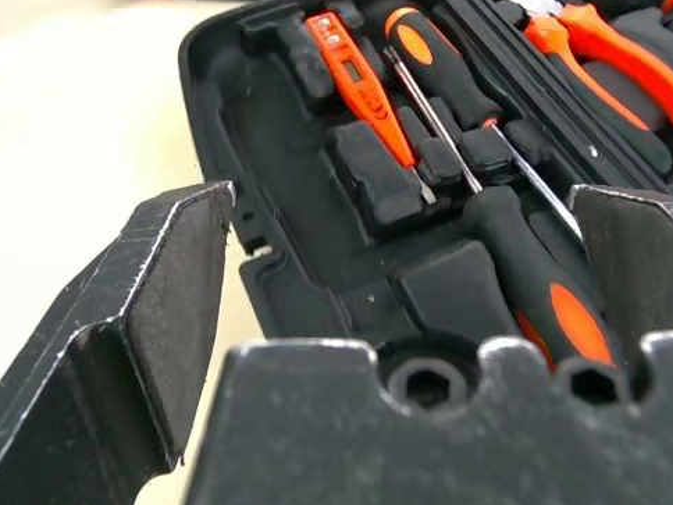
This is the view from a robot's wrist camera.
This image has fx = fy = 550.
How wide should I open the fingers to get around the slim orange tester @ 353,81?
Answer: 19 millimetres
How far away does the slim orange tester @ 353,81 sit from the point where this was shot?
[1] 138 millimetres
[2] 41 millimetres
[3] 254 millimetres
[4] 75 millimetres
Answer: 3
